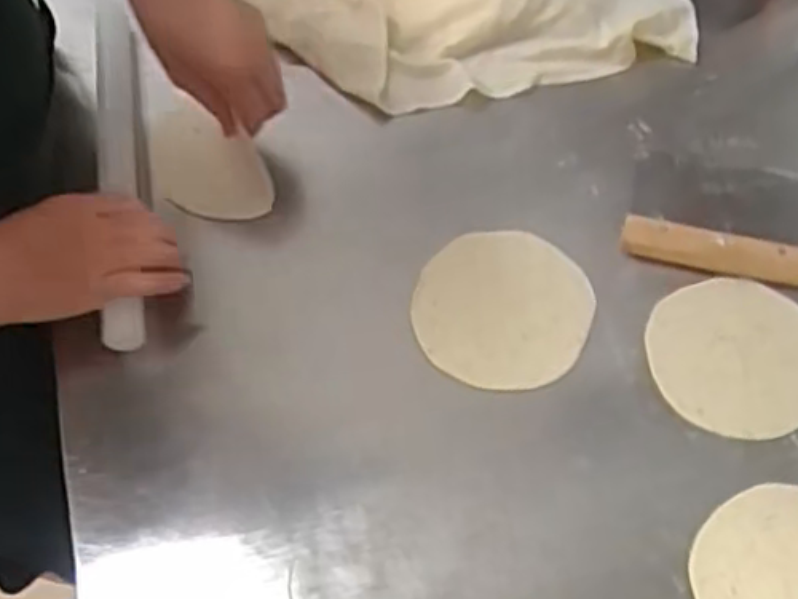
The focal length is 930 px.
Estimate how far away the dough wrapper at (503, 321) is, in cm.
68.9
